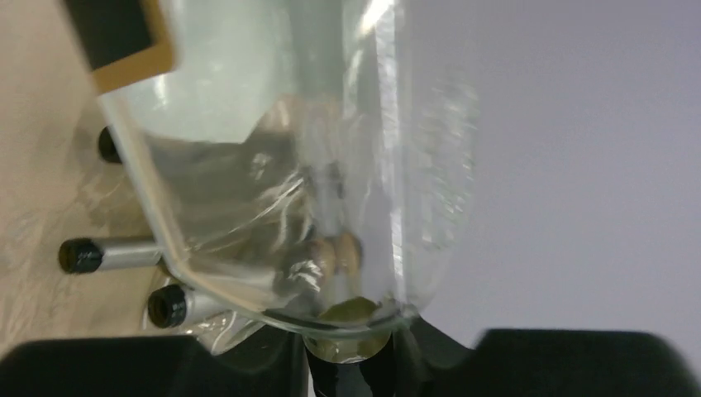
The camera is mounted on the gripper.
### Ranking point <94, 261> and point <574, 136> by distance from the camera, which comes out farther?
point <574, 136>

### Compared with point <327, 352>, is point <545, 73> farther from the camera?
yes

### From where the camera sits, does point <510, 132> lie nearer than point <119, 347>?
no

